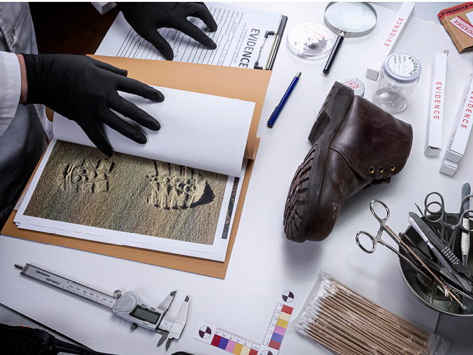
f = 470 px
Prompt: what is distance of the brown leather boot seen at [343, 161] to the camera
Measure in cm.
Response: Its depth is about 60.1 cm.

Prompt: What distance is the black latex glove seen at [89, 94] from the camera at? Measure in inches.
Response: Estimated at 25.9 in.

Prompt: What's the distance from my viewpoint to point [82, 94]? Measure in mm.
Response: I'd estimate 662 mm.

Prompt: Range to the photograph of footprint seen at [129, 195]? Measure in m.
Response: 0.661 m or so.

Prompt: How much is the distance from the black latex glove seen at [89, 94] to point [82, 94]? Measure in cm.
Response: About 1.1 cm, straight-line.

